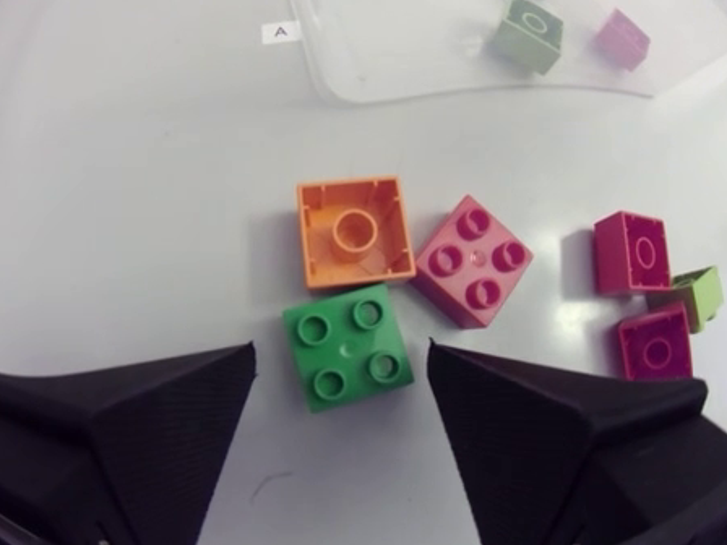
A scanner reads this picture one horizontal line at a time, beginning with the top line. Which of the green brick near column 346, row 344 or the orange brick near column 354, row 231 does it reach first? the orange brick
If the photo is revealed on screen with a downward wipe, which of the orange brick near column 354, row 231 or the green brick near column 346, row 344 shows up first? the orange brick
